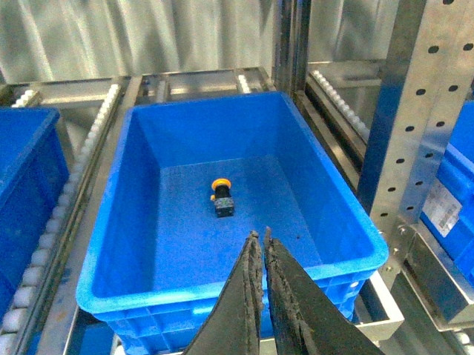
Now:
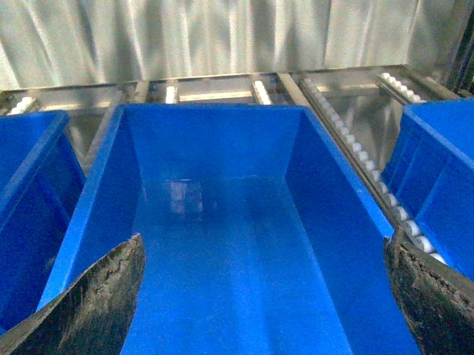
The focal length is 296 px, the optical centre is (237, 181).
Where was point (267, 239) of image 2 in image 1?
hidden
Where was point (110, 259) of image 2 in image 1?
on the gripper
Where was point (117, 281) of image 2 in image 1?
on the gripper
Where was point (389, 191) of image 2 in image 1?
hidden
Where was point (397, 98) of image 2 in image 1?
hidden
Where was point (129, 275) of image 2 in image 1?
on the gripper
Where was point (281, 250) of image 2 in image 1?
hidden
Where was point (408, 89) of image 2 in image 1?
hidden
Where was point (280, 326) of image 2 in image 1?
hidden
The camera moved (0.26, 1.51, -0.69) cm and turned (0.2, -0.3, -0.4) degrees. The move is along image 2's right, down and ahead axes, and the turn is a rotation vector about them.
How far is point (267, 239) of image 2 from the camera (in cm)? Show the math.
In image 1: hidden, so can't triangulate
Depth by eye ≈ 53.3 cm
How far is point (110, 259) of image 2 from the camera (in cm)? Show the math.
In image 1: it moves with the camera, so can't triangulate
Depth by eye ≈ 8.4 cm
